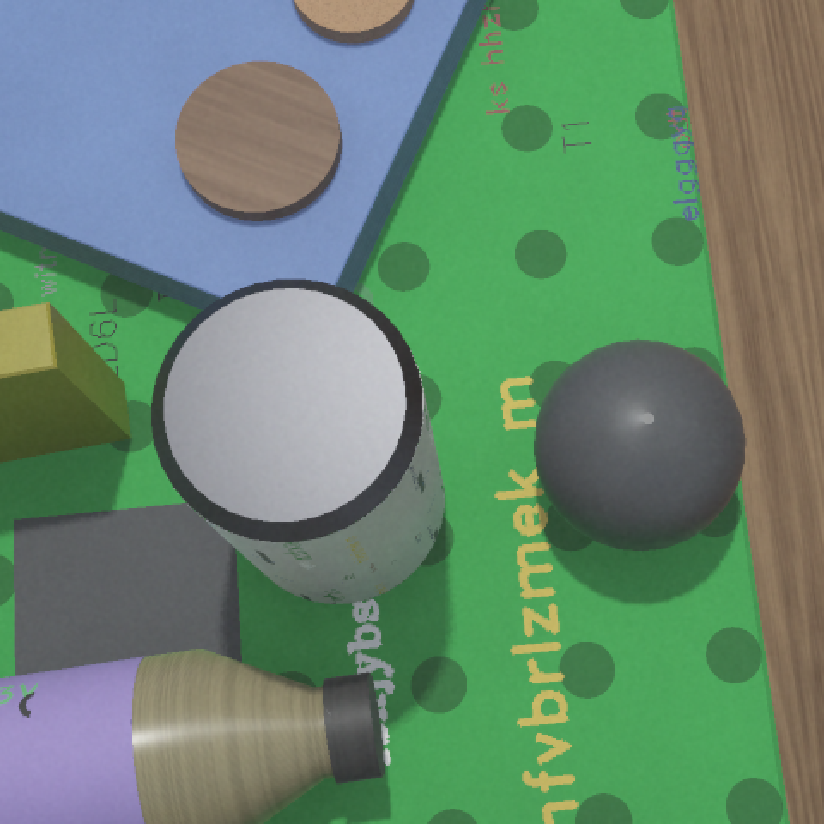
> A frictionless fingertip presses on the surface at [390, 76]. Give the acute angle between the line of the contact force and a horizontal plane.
90°
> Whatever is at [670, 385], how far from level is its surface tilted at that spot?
24°
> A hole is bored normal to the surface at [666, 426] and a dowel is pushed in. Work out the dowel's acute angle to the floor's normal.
9°
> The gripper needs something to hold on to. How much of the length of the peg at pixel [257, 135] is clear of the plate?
0.007 m
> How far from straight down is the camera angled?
15°
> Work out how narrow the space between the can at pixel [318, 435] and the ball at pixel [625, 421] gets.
0.029 m
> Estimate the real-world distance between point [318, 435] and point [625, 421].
0.100 m
